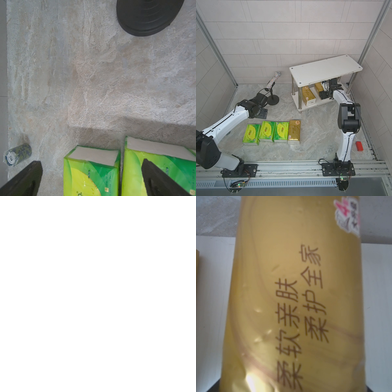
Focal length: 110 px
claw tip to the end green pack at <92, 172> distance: 0.093 m
